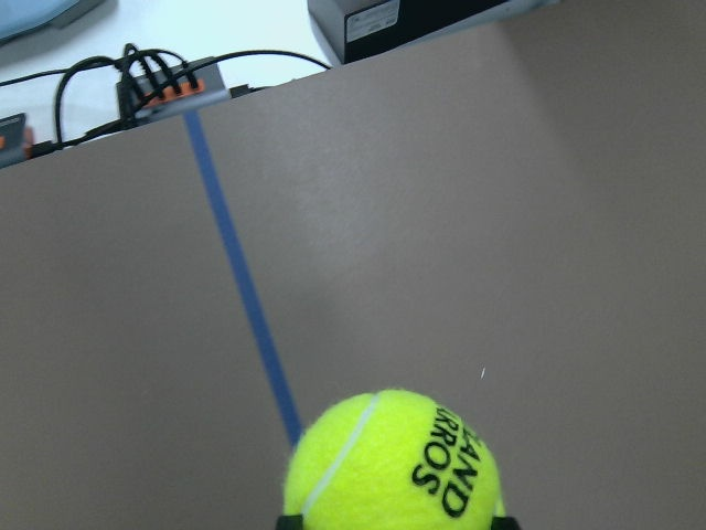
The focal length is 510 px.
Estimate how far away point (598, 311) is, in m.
0.346
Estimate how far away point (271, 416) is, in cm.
34.2
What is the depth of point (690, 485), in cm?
32.2
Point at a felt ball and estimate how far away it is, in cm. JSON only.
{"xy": [388, 460], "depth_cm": 14.2}
